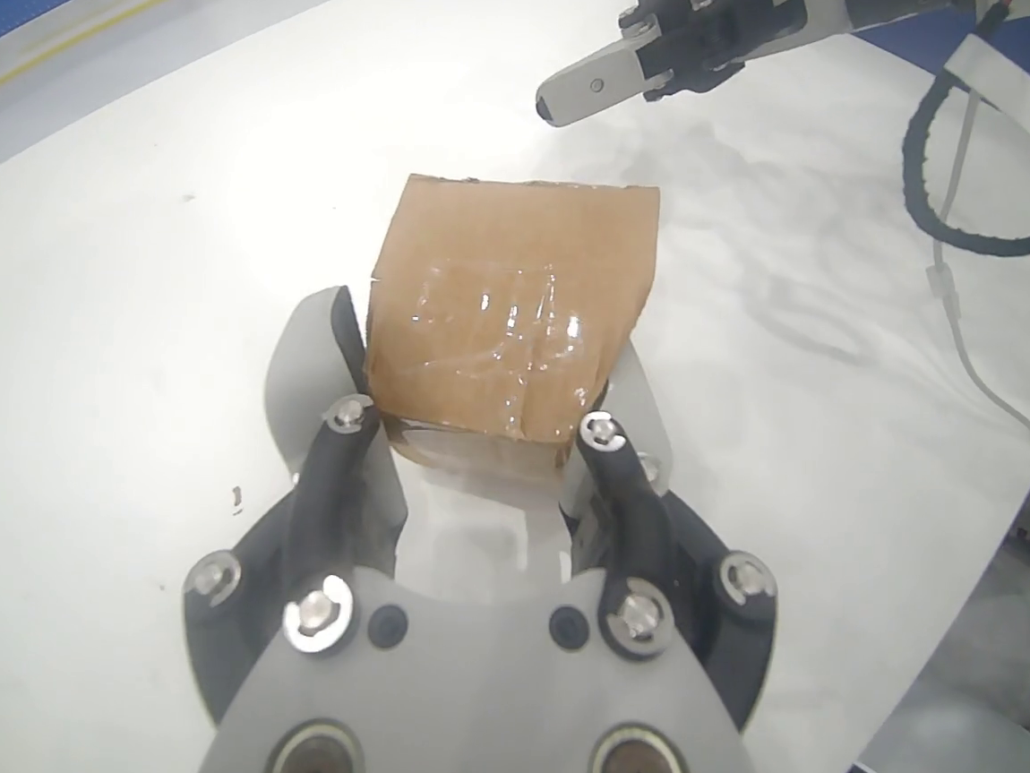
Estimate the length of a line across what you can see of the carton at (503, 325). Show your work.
Real size ≈ 6.9 cm
Endpoints: (367, 316), (630, 334)
Size in the image = sqrt((630 - 367)^2 + (334 - 316)^2) = 264 px
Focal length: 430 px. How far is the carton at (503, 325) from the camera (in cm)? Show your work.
Distance from the camera = focal length * real size / size in the image = 430 * 6.9 / 264 = 11.2 cm
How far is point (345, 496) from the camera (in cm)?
7.8
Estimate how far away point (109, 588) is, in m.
0.167
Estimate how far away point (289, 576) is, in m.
0.066
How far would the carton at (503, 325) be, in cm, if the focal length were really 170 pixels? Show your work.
Distance from the camera = focal length * real size / size in the image = 170 * 6.9 / 264 = 4.4 cm
